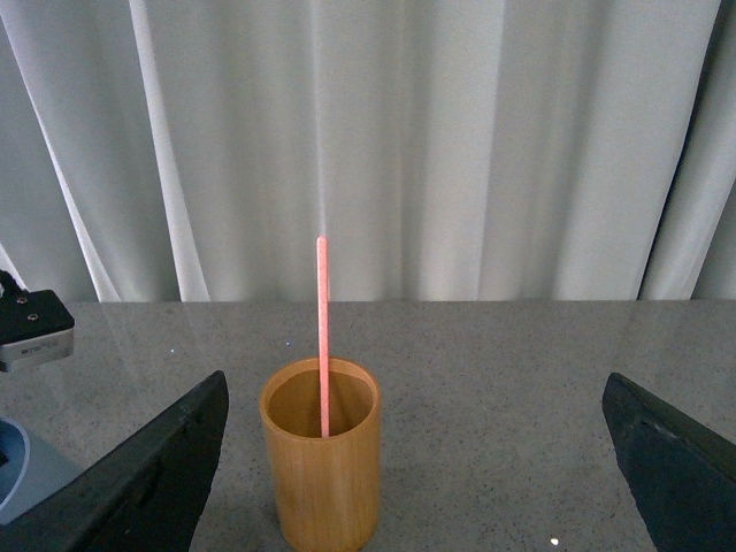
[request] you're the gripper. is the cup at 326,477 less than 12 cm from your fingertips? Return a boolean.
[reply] False
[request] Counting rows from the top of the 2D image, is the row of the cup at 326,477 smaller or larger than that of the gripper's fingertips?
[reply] Larger
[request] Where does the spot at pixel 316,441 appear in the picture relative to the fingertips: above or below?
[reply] Below
